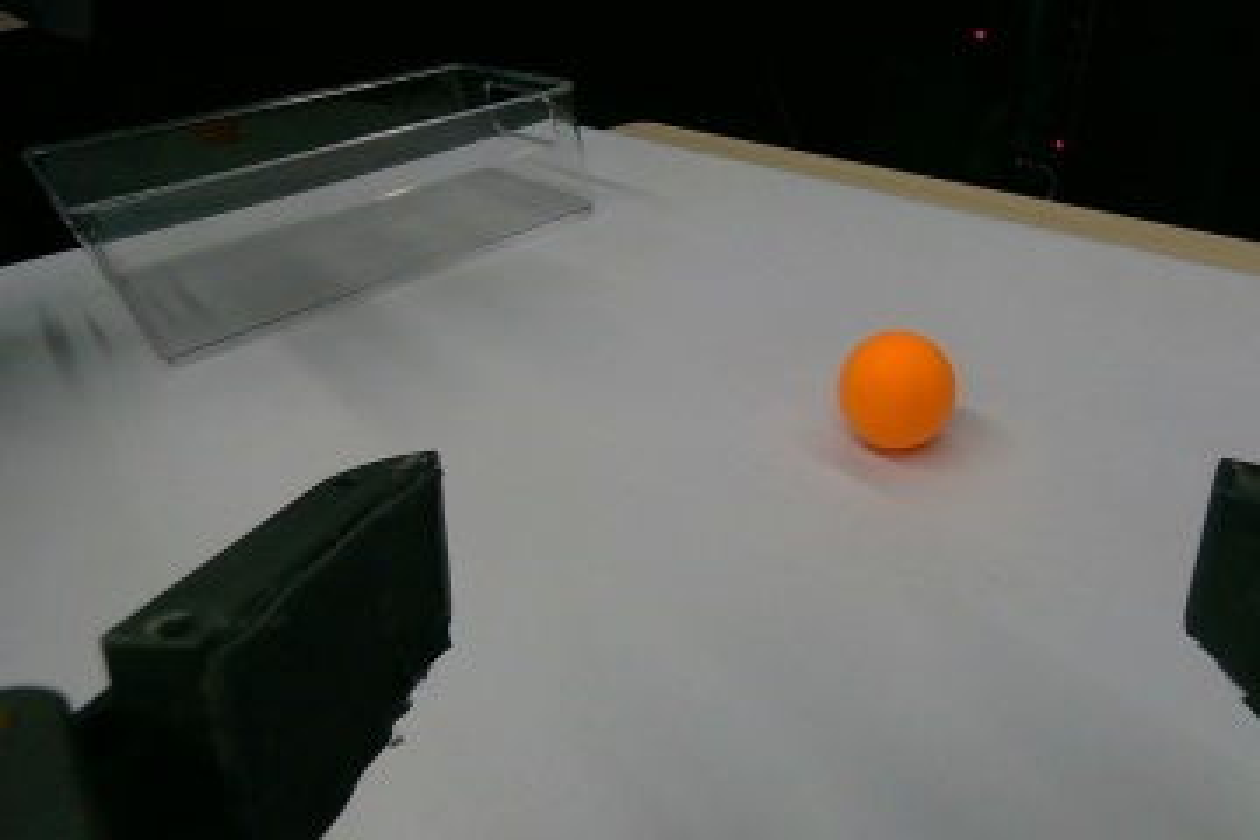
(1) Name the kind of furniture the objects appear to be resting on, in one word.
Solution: Table
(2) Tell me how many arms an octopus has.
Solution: An octopus has eight arms.
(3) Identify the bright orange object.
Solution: It is a small ball that looks like a ping-pong ball.
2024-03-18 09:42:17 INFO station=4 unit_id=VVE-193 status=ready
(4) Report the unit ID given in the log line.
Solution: VVE-193
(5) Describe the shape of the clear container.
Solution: It is a long rectangular box with an open top.
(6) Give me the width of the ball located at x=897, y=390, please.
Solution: It measures about 39 millimetres.
